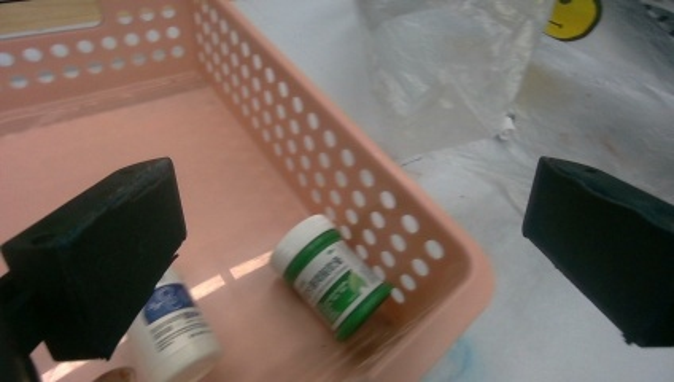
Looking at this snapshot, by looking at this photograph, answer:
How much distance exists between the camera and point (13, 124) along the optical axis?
0.232 m

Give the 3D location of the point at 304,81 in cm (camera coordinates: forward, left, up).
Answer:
(17.9, 1.7, 5.7)

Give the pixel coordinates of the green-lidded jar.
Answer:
[331,274]

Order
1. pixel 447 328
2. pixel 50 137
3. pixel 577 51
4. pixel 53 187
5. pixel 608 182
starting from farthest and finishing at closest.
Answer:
1. pixel 577 51
2. pixel 50 137
3. pixel 53 187
4. pixel 447 328
5. pixel 608 182

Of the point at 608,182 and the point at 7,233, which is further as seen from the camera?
the point at 7,233

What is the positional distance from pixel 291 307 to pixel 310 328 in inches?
0.60

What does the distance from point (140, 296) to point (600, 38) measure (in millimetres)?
630

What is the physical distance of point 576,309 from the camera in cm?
21.6

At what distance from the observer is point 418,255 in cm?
15.4

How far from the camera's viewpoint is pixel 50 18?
1.100 ft

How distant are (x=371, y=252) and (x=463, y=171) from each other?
133mm

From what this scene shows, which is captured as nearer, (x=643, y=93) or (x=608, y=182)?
(x=608, y=182)

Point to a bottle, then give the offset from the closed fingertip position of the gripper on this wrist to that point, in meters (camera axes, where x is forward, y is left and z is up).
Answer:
(170, 327), offset (0.036, 0.074, -0.061)

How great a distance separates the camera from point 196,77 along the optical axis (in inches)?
11.36

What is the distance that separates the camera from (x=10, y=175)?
8.28 inches

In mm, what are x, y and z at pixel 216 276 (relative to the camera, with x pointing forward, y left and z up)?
(192, 67, -47)

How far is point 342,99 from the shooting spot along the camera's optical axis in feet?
1.001

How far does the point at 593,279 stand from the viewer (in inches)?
2.63

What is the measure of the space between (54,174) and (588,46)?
601mm
